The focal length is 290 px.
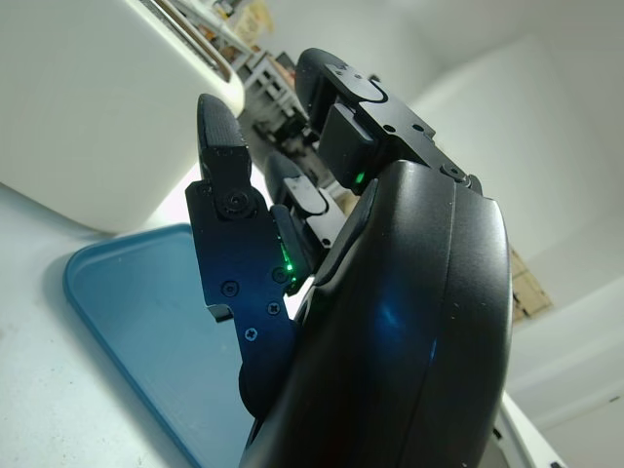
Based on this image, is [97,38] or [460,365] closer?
[460,365]

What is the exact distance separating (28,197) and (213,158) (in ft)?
0.679

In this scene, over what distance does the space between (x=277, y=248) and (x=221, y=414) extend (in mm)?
192

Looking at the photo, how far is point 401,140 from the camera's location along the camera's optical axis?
91 millimetres

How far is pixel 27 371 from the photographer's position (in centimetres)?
14.8

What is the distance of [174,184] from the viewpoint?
0.240 metres

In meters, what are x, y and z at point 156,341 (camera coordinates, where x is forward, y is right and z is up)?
(0.205, -0.102, -0.079)

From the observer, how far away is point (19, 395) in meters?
0.140

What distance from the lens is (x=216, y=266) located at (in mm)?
74

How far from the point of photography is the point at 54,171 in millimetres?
196

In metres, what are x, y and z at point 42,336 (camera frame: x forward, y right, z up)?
(0.161, -0.145, -0.060)

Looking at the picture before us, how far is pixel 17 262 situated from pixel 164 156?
0.361 feet

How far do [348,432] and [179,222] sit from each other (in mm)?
276

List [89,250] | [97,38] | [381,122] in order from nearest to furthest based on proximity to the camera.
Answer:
[381,122], [97,38], [89,250]

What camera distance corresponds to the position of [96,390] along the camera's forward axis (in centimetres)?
16.6

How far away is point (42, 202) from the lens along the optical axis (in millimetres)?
207

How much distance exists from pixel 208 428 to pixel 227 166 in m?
0.195

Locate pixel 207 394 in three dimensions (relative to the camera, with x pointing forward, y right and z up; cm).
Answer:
(21.1, -6.8, -11.9)

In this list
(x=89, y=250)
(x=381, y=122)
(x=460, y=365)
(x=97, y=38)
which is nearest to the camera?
(x=460, y=365)

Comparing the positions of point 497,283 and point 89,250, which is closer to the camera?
point 497,283

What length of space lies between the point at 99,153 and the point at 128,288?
0.095m

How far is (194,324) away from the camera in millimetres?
237

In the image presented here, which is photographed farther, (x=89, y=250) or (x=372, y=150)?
(x=89, y=250)
